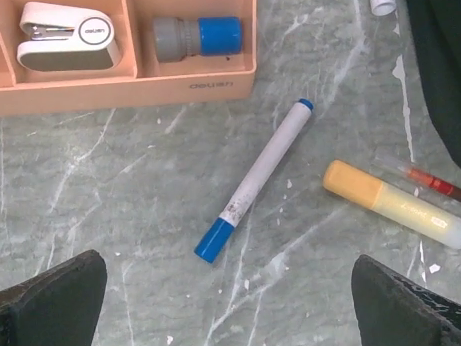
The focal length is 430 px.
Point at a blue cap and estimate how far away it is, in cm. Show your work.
Location: (218, 234)
Edges: (202, 258), (227, 222)
Size in the image = sqrt((227 - 202)^2 + (258 - 222)^2) = 44 px
Actual size ≈ 3.1 cm
Depth = focal length * actual size / size in the image = 430 * 3.1 / 44 = 30.3 cm
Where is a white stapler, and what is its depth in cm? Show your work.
Location: (70, 44)
Edges: (28, 35), (117, 44)
Size in the image = sqrt((117 - 28)^2 + (44 - 35)^2) = 89 px
Actual size ≈ 6.0 cm
Depth = focal length * actual size / size in the image = 430 * 6.0 / 89 = 29.0 cm
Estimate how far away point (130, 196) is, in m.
0.320
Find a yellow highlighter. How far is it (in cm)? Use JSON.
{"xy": [347, 181], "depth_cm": 31.8}
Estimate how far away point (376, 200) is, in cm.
31.9
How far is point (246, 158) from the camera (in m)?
0.332
